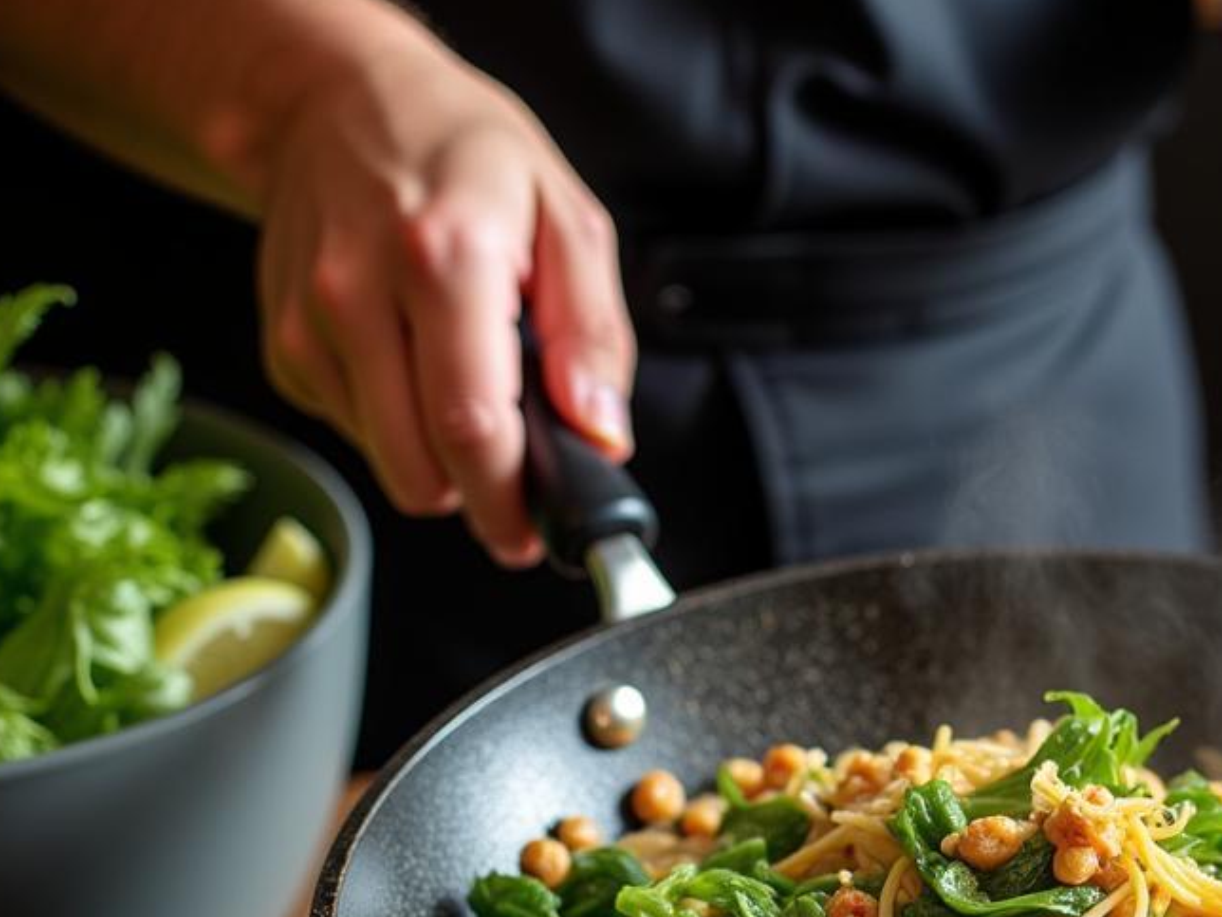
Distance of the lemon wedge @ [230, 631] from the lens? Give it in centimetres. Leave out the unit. 89.3
